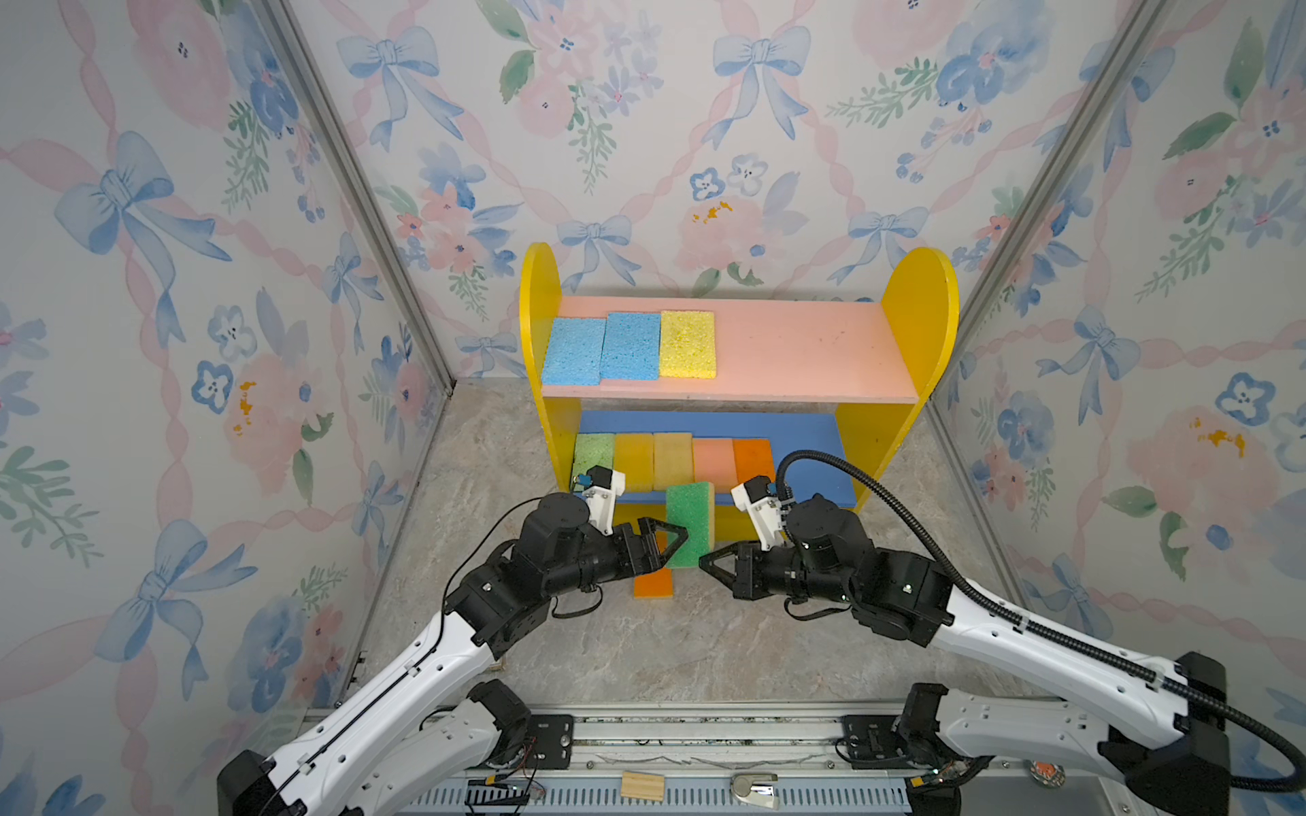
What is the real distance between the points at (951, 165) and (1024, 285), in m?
0.276
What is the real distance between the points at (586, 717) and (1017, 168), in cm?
116.8
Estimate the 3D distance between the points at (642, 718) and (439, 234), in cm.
93.5
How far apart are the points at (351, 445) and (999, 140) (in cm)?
122.7
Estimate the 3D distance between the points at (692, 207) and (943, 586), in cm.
75.7
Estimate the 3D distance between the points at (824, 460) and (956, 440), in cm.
84.1
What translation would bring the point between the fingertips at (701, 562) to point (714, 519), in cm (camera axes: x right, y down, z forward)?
2.0, -5.4, 2.0
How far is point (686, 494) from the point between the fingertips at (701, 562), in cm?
9.6
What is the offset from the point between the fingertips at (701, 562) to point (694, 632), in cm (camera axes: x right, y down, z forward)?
0.1, 16.4, 17.6
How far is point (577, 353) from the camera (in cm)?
67.9
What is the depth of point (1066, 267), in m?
0.866
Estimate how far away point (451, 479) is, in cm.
105.4
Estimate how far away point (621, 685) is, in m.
0.811
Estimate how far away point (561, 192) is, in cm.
92.1
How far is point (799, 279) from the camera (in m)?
1.060
